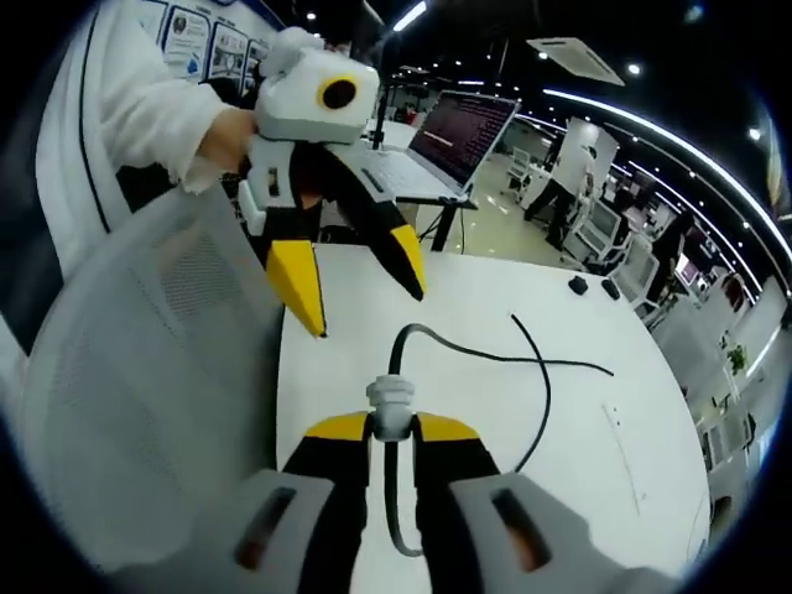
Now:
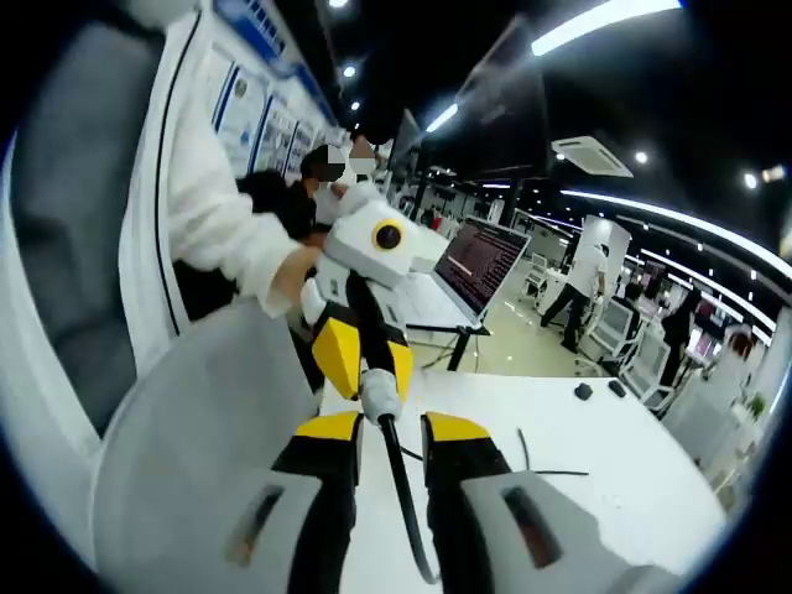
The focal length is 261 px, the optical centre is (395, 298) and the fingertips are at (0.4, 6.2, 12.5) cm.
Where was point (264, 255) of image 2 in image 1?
[187, 125]
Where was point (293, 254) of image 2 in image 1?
[224, 116]
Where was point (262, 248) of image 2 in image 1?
[186, 117]
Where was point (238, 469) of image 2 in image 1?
[196, 392]
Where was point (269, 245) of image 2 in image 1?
[194, 113]
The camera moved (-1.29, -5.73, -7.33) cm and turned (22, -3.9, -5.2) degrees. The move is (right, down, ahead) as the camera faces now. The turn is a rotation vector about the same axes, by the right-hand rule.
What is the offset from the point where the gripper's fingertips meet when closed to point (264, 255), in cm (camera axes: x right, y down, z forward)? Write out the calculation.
Same point in image 1: (187, 125)
Lens distortion: too large to triangulate
Estimated depth ≈ 28.0 cm
Right of the camera ≈ -15.5 cm
Down from the camera ≈ -5.1 cm
Offset = (right, down, depth) - fingertips = (-15.5, -5.1, 28.0) - (0.4, 6.2, 12.5) = (-15.9, -11.3, 15.5) cm
Would closing now pinch that exact spot? no
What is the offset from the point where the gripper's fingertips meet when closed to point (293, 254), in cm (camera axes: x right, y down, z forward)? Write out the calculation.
Same point in image 1: (224, 116)
Lens distortion: too large to triangulate
Estimated depth ≈ 27.8 cm
Right of the camera ≈ -11.5 cm
Down from the camera ≈ -5.0 cm
Offset = (right, down, depth) - fingertips = (-11.5, -5.0, 27.8) - (0.4, 6.2, 12.5) = (-11.9, -11.2, 15.3) cm
Would closing now pinch that exact spot? no
